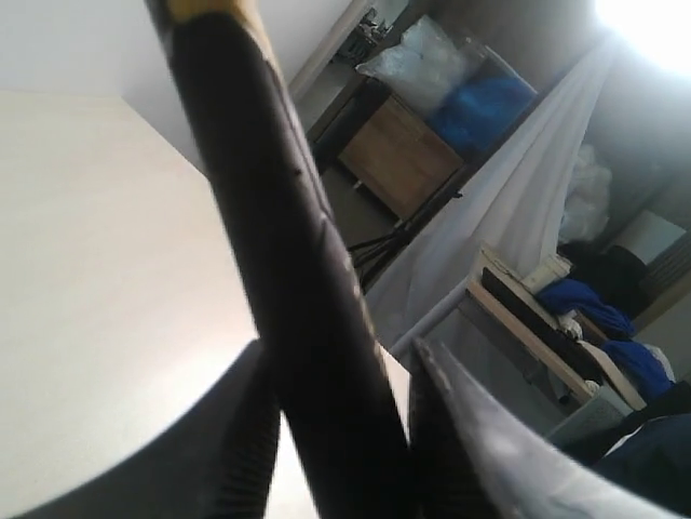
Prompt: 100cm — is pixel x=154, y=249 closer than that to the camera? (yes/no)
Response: yes

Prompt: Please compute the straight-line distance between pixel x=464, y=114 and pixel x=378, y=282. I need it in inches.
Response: about 69.4in

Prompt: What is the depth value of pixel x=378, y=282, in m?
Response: about 2.221m

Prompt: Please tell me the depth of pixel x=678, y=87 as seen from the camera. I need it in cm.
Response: about 327.9cm

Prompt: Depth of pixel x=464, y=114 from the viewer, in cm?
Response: about 351.8cm

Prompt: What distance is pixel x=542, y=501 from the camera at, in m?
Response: about 0.061m

